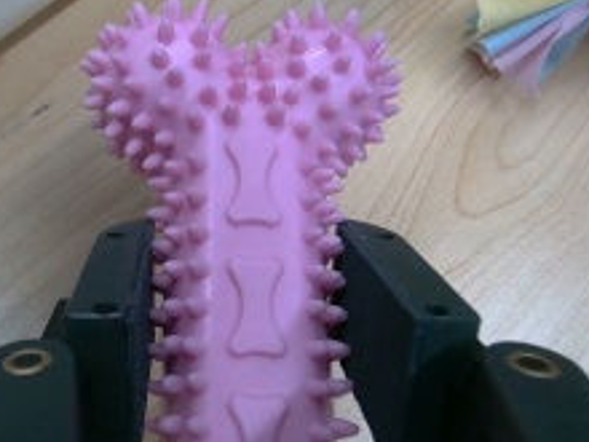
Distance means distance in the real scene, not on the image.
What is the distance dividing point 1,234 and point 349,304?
3.91 inches

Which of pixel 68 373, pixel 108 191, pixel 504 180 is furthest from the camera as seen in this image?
pixel 504 180

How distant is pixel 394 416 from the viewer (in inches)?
3.13

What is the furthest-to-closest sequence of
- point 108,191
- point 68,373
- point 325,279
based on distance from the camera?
point 108,191 > point 325,279 > point 68,373

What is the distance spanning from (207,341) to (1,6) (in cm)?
11.6

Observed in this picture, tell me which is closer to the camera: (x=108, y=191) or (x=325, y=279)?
(x=325, y=279)

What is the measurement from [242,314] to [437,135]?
12.4 centimetres

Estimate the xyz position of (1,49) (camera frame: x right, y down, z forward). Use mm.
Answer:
(-87, -51, 161)

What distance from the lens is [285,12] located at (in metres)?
0.190

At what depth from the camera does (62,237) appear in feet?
0.480

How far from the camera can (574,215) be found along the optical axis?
0.606 feet

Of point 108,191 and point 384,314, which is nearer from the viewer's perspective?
point 384,314

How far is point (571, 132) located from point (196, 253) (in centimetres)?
15.4

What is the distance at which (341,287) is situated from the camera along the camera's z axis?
0.093 metres

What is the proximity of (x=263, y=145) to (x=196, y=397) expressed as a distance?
38 millimetres

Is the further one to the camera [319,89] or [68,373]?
[319,89]

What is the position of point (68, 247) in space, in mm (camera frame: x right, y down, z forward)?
(-60, 7, 146)

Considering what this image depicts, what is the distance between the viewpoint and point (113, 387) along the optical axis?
0.229 feet

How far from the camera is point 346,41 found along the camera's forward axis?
9.8 cm

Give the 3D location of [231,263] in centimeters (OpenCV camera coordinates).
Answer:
(-0.9, 0.6, 7.9)

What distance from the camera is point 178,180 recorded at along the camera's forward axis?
0.085 metres

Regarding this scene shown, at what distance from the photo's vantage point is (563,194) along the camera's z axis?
7.35 inches

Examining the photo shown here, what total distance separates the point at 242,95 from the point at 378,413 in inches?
1.99
